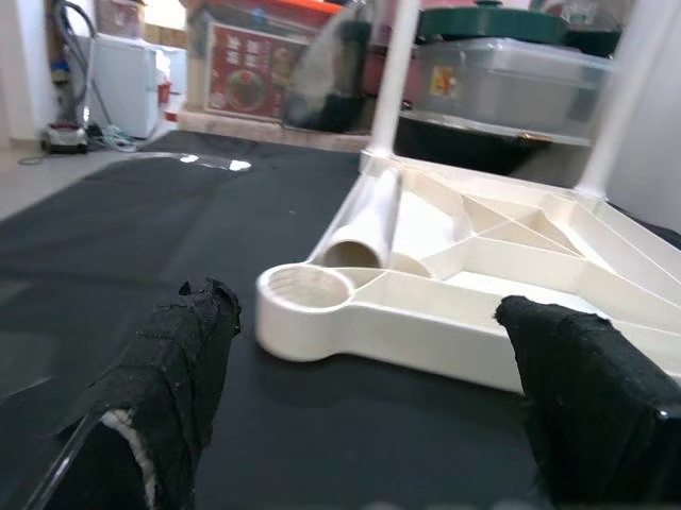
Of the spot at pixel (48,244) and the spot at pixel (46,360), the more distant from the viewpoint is the spot at pixel (48,244).
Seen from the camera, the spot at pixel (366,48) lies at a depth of 42.6 inches.
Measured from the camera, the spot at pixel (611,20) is 32.2 inches away.
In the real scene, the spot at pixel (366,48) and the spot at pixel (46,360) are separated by 41.8 inches, point to point.
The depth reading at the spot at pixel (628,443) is 2.5 inches.
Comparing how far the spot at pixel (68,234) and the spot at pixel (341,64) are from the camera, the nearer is the spot at pixel (68,234).
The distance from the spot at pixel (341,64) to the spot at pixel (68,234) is 34.0 inches.
